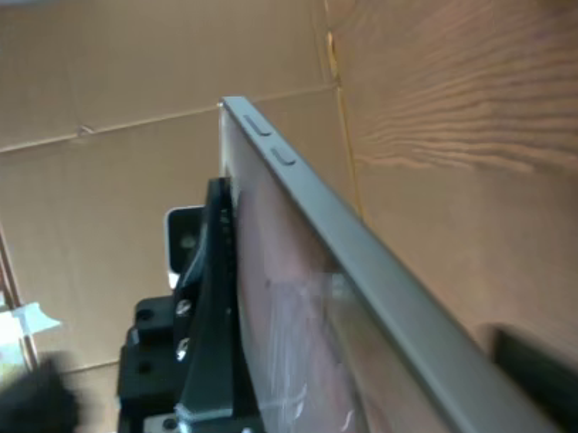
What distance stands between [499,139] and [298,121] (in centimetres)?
41.3

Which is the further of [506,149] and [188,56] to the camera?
[188,56]

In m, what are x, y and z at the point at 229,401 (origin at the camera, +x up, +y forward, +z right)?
(-0.060, 0.150, -0.020)

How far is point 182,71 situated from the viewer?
706 mm

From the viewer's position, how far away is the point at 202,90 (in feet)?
2.339

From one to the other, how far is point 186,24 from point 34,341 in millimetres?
558

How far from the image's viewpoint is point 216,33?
70.8cm

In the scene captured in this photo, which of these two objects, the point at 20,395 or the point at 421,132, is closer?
the point at 20,395

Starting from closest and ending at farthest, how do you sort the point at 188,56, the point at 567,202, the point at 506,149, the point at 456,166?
the point at 567,202 → the point at 506,149 → the point at 456,166 → the point at 188,56

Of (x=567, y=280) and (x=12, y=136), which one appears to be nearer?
(x=567, y=280)

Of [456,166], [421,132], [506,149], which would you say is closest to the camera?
[506,149]

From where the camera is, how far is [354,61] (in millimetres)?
654

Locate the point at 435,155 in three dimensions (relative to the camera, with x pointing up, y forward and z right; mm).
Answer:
(62, 475, 147)

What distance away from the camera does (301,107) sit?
737 millimetres

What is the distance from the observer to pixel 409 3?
45.8 cm

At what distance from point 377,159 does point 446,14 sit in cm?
27.0

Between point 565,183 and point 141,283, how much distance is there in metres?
0.607

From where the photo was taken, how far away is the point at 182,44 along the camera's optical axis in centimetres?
70.2

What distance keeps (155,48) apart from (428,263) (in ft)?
1.664

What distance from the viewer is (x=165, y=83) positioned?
2.312 feet

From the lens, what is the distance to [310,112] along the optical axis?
740mm

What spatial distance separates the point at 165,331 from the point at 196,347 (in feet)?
0.163

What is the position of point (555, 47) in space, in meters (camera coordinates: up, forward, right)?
(0.103, 0.287, 0.162)
